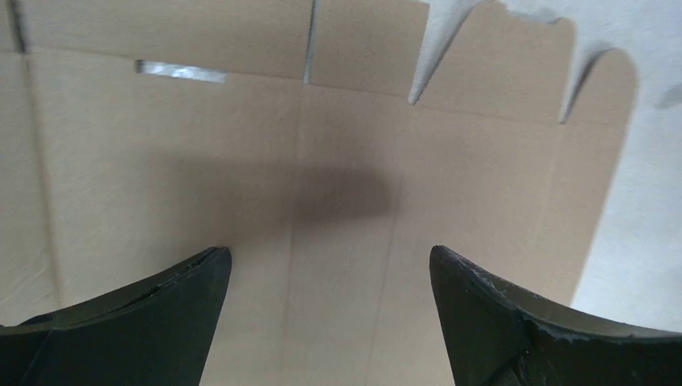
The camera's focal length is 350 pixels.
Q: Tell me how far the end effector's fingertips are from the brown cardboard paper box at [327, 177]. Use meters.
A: 0.034
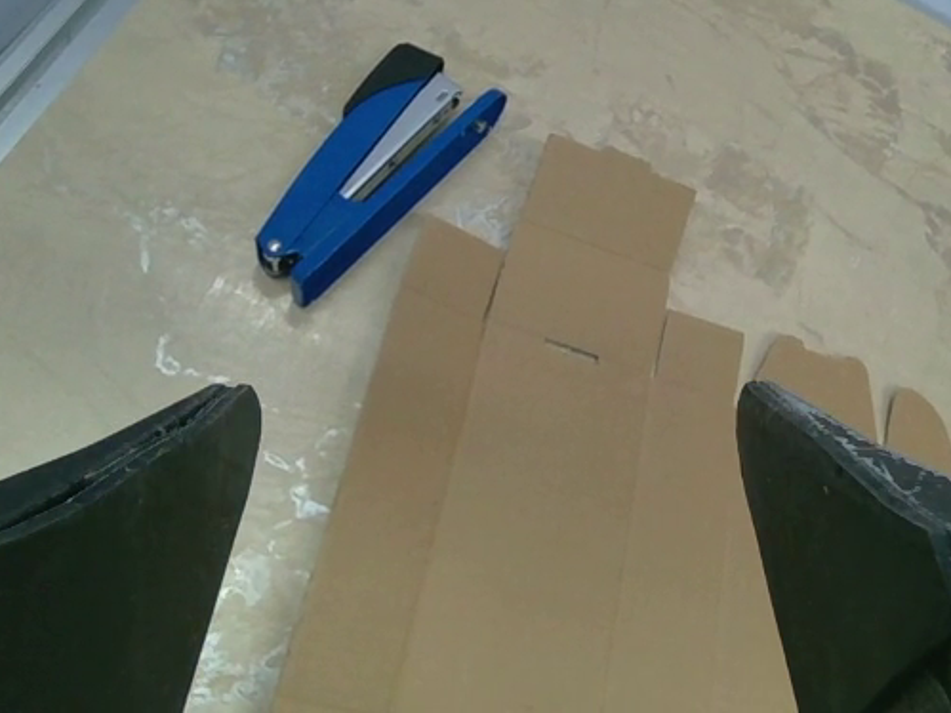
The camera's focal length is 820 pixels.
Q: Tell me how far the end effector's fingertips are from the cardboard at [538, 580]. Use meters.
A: 0.243
